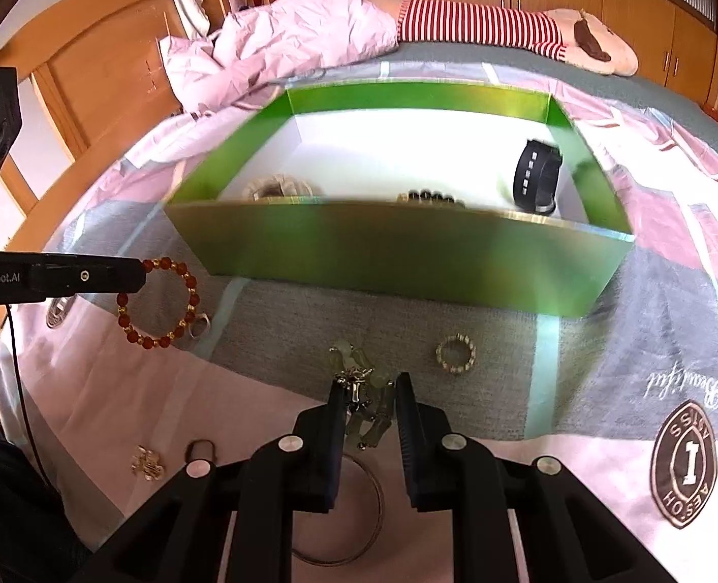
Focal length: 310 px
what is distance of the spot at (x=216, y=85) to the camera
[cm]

Depth: 47 centimeters.

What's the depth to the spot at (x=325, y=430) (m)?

Around 0.08 meters.

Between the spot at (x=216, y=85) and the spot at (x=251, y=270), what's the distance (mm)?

Estimated: 511 millimeters.

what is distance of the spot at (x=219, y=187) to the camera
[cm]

I'd estimate 23 centimeters.

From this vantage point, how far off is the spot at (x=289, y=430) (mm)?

Roughly 151 millimeters from the viewpoint.

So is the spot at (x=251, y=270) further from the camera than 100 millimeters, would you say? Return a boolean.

true

